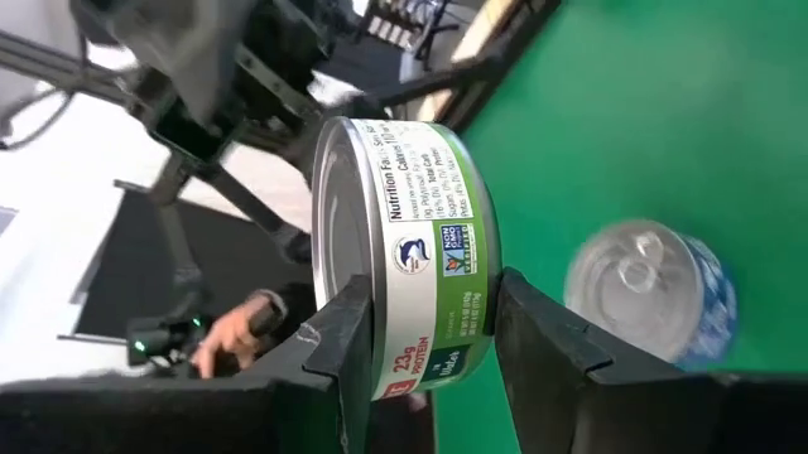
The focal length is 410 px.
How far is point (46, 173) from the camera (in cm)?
260.0
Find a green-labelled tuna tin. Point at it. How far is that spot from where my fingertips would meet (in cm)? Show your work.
Where the fingertips would meet: pixel (441, 294), depth ~ 10.9 cm
Green-labelled tuna tin: pixel (405, 225), depth ~ 9.4 cm
Forward = object depth - fingertip depth = 9.4 - 10.9 = -1.5 cm
Right of the fingertips ~ -1.0 cm
Down from the fingertips ~ -1.8 cm
Straight-line distance = sqrt(forward**2 + right**2 + down**2) = sqrt((-1.5)**2 + (-1.0)**2 + (-1.8)**2) = 2.5 cm
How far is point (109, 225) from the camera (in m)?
2.657
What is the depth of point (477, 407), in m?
0.374
